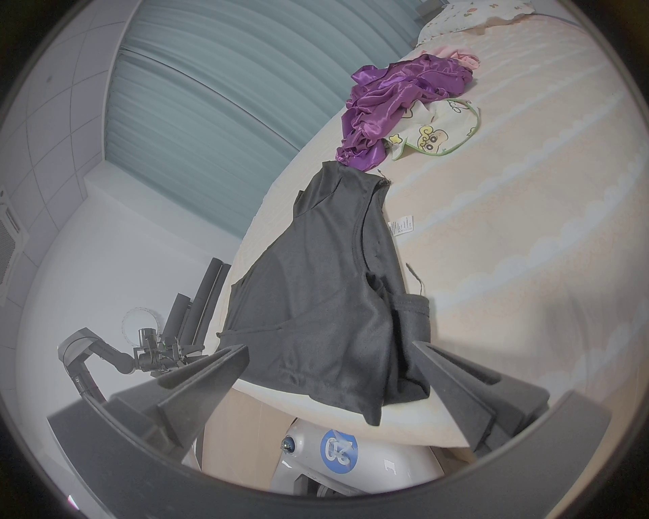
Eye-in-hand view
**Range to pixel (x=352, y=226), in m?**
Approximately 0.233 m.

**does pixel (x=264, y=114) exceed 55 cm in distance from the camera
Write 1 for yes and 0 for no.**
1

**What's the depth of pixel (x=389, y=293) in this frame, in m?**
Approximately 0.141 m.

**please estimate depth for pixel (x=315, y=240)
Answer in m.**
Approximately 0.292 m.

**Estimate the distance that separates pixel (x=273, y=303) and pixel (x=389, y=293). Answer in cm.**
Approximately 22.1 cm.

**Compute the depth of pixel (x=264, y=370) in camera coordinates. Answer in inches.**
Approximately 9.1 in.

